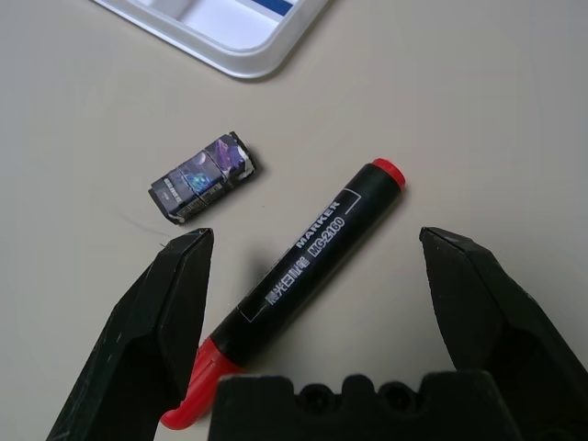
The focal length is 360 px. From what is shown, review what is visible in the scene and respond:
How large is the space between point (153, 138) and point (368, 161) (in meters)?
0.10

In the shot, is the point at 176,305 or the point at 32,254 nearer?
the point at 176,305

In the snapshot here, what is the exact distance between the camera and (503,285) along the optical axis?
0.276 ft

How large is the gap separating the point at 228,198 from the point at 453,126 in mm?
101

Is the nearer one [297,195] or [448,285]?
[448,285]

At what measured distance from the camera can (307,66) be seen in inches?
6.60

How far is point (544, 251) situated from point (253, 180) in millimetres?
118

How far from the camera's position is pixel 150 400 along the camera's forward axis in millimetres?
80

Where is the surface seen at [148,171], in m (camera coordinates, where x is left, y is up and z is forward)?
(0.063, 0.022, 0.163)

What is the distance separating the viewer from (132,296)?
0.281 ft

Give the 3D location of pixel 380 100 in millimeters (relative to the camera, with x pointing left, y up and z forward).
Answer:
(-40, 52, 159)

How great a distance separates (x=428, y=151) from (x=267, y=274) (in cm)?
8.4

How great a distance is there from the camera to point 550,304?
0.13 metres

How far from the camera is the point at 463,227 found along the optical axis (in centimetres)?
14.1

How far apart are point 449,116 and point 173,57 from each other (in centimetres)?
13.3

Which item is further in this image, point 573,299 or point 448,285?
point 573,299

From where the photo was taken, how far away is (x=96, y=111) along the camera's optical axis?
172 mm

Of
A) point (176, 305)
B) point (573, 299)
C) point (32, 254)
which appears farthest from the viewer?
point (32, 254)

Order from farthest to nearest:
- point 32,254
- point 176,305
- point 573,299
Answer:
point 32,254 > point 573,299 > point 176,305

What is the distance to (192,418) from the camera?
0.427ft

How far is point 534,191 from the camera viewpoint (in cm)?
14.1

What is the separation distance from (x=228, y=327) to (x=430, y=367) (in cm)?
7.7

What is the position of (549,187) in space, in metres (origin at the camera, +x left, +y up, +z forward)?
(-0.102, 0.012, 0.141)
